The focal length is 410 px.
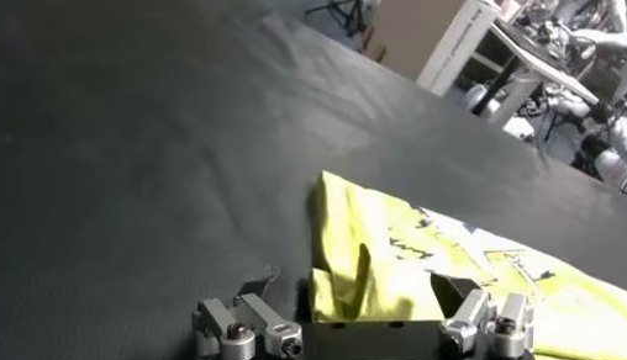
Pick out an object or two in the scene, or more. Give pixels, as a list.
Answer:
- shirt (590, 317)

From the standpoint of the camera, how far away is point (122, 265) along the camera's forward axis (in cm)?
32.1

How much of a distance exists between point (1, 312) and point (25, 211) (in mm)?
81

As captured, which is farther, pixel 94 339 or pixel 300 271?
pixel 300 271

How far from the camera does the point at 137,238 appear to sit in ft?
1.122

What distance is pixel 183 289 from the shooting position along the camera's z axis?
0.328 meters

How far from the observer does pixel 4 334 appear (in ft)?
0.863

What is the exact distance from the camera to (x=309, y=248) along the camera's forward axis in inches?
16.05

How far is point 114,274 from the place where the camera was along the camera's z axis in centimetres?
31.4

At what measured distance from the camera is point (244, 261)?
0.367 metres

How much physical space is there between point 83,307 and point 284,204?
20.4cm

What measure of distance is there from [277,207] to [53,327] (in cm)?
21.3

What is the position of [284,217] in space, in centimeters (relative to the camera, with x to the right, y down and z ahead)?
(-2.9, 3.9, 42.3)

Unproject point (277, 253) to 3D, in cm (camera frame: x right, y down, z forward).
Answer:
(-3.4, 7.0, 38.8)

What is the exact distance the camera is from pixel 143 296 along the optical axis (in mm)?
312

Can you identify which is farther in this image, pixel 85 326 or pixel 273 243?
pixel 273 243

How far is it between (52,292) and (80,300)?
0.72 inches
